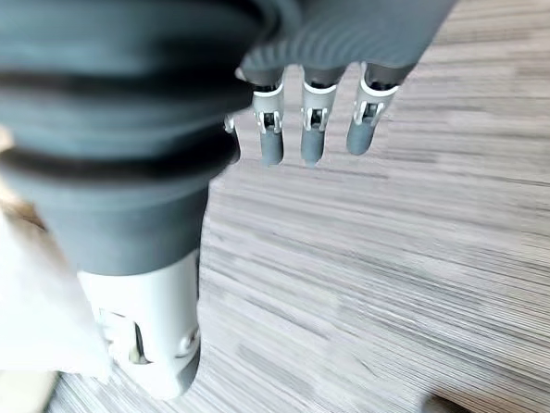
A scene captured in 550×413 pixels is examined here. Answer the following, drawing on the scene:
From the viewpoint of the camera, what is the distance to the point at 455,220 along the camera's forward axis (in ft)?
1.910

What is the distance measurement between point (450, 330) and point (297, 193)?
418mm

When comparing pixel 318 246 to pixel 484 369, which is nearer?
pixel 484 369

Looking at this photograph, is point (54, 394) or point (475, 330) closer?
point (475, 330)

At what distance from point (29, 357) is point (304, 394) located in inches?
27.17

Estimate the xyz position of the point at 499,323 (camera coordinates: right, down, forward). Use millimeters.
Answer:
(375, 197, 509)

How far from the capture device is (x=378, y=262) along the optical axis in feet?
2.032

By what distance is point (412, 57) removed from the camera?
9.0 cm

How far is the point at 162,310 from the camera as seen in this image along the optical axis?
2.77 inches

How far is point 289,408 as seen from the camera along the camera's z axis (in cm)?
60.5

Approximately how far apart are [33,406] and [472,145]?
1.378 metres

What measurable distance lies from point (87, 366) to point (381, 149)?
96.9cm

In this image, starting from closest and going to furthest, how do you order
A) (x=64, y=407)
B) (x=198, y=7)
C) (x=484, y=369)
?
(x=198, y=7)
(x=484, y=369)
(x=64, y=407)

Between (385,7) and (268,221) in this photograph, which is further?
(268,221)

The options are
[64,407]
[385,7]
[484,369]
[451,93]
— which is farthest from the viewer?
[64,407]

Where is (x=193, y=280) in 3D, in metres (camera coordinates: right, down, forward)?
(-0.022, 0.020, 0.076)

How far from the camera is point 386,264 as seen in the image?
612 millimetres

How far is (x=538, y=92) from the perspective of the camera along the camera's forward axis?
0.579 metres

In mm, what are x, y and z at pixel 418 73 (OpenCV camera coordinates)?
(322, -298, 697)

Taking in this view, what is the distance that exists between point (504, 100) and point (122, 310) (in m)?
0.752

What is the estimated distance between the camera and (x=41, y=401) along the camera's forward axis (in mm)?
860

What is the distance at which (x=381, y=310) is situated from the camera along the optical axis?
590 mm

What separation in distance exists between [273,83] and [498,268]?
1.913 ft
